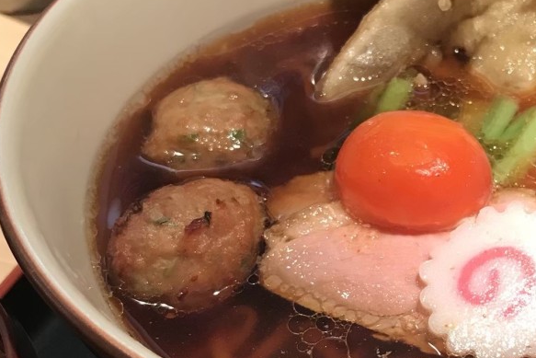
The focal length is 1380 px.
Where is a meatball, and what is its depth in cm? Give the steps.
Location: (187, 243)
Opposite edges: (109, 277), (264, 211)
Apparent size = √((264 - 109)² + (277 - 211)²) = 168 px
Real size ≈ 3.5 cm
Distance = focal length × real size / apparent size = 1380 × 3.5 / 168 = 28.8 cm
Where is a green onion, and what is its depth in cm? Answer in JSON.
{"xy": [530, 140], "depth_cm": 32.1}
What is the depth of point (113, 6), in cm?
30.5
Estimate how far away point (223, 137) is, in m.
0.313
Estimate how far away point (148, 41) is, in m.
0.320
